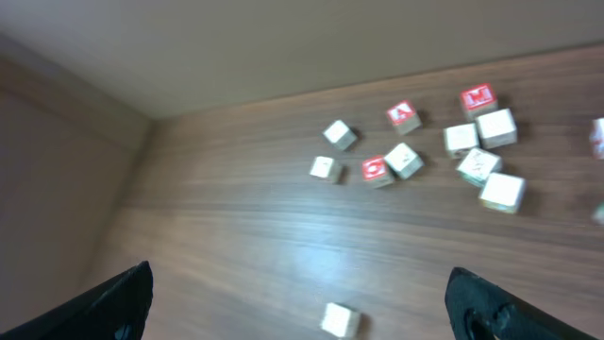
Prompt: If I stand where the camera is, which way do I move my hand to go from the P-faced cube at (378, 178) to the pale cube at (495, 123), right or left?
Response: right

Prompt: From which side of the photo should a sideways-moving cover start so that the pale block at (403, 160) stays visible longer than the pale cube at (495, 123), right or left?
Response: right

Prompt: Suppose you tipped the photo onto its side so its top edge faced right. Which of the pale cube at (495, 123) or the P-faced cube at (378, 178) would sit nearer the left edge?
Response: the P-faced cube

